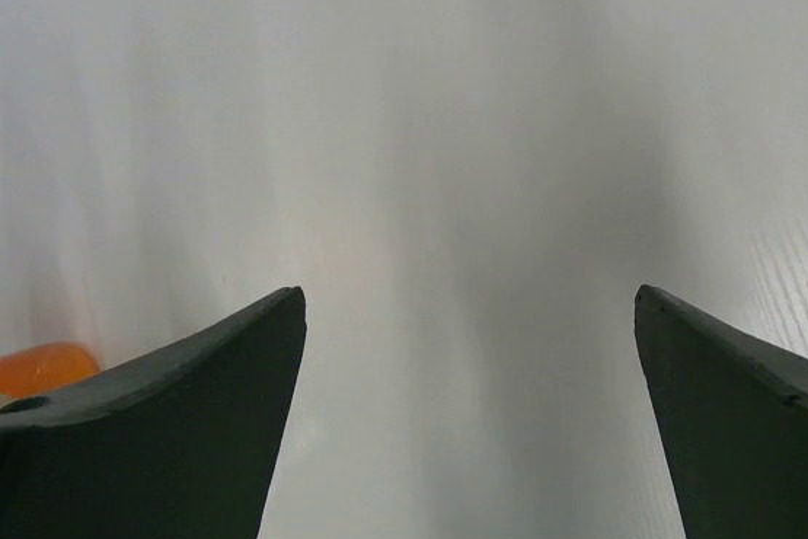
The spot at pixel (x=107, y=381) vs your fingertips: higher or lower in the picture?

lower

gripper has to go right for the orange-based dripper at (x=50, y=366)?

no

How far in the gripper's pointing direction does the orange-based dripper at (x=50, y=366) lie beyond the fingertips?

92 millimetres

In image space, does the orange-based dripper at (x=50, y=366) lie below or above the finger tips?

below

